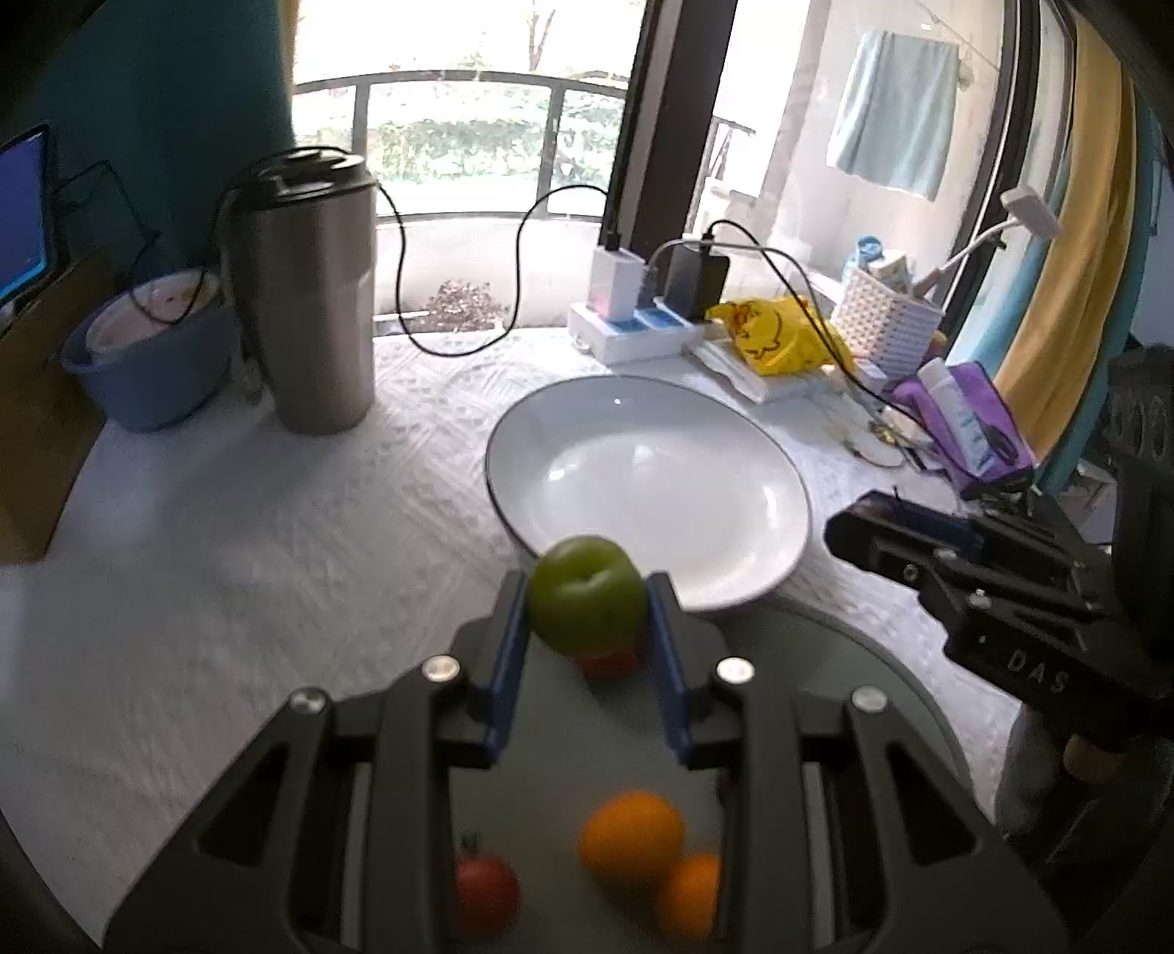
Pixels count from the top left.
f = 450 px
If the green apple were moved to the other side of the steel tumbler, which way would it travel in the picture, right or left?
Left

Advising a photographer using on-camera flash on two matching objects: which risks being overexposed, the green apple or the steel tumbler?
The green apple

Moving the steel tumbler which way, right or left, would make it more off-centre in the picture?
Left

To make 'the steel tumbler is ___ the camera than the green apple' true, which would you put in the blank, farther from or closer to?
Farther from

